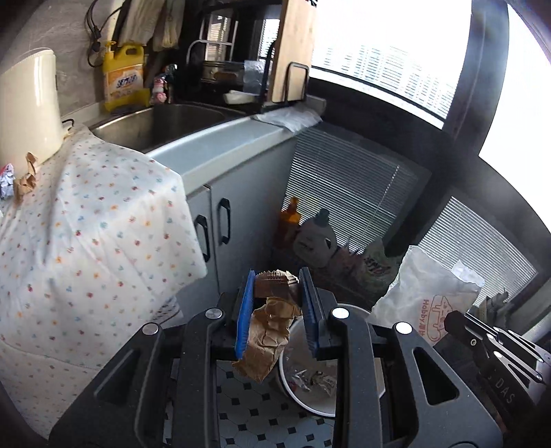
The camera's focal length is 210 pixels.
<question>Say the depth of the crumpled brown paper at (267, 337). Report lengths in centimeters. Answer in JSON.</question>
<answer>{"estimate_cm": 15.2}</answer>
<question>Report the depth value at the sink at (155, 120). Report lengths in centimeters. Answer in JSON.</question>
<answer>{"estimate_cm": 52.7}</answer>
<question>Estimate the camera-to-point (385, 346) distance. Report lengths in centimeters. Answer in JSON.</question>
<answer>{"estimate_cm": 6.1}</answer>
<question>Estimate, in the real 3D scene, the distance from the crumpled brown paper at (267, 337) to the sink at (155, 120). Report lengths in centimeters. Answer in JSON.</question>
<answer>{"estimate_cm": 66.0}</answer>
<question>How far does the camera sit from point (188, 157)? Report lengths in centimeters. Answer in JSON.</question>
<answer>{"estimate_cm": 28.5}</answer>
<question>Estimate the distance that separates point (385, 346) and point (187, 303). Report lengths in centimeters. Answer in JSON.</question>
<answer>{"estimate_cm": 47.5}</answer>
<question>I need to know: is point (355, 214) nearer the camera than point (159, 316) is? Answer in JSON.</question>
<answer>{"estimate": false}</answer>
